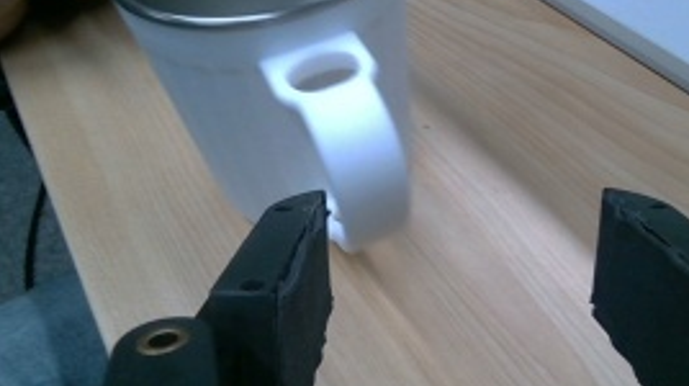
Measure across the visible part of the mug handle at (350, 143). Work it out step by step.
True span ≈ 5.2 cm
Endpoints: (311, 48), (385, 229)
Span in the image = √((385 − 311)² + (229 − 48)²) = 196 px
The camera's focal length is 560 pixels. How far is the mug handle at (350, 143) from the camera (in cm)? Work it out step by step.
Depth = focal length × true span ÷ span in the image = 560 × 5.2 ÷ 196 = 14.9 cm
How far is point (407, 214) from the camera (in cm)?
15.5
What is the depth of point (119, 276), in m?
0.211
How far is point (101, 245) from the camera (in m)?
0.220
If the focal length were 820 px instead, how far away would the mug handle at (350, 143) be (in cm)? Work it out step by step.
Depth = focal length × true span ÷ span in the image = 820 × 5.2 ÷ 196 = 21.8 cm
